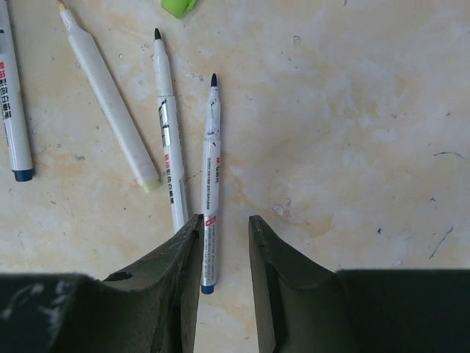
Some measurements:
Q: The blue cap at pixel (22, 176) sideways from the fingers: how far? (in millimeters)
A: left 126
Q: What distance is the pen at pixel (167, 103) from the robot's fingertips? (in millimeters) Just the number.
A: 70
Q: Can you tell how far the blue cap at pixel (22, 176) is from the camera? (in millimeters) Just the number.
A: 173
